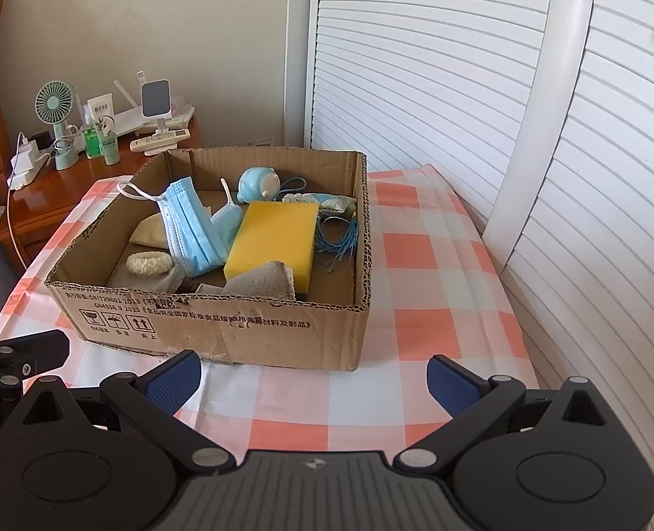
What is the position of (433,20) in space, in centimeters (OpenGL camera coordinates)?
(16.3, 37.1, -42.1)

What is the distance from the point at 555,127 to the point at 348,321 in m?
0.281

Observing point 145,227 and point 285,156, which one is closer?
point 145,227

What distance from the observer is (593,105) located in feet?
0.745

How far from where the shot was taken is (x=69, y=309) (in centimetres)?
22.4

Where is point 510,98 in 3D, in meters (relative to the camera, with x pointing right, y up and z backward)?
(0.224, 0.203, -0.352)

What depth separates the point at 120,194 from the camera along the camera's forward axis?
1.025ft

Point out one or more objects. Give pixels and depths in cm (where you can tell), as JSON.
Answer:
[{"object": "patterned cloth", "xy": [327, 201], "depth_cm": 35.3}, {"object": "cord", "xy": [341, 238]}]

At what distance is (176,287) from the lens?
27.8cm

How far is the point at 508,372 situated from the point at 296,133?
3.115ft

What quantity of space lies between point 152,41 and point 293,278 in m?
0.833

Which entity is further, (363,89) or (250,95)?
(250,95)

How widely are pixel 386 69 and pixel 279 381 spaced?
1.875ft

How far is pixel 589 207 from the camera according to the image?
266mm

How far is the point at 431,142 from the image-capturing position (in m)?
0.524

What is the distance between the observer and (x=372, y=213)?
1.373 feet

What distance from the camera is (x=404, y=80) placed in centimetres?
53.6
